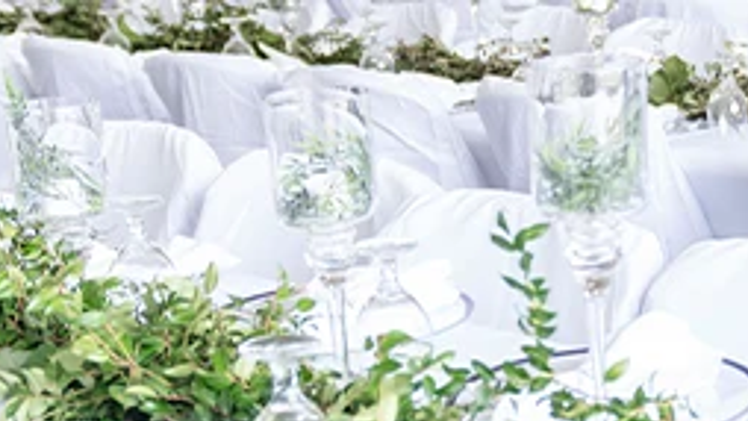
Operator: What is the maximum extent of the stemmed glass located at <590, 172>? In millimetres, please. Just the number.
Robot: 279
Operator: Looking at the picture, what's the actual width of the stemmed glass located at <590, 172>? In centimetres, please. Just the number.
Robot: 9.0
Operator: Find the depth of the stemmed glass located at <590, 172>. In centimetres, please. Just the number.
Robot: 226.1
